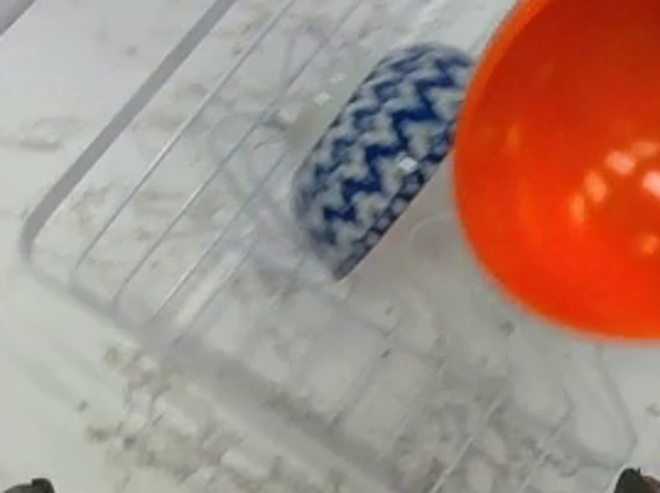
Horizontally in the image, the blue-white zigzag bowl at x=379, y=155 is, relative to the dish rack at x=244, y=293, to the right.
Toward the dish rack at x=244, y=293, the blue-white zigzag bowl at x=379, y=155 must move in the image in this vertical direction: down.
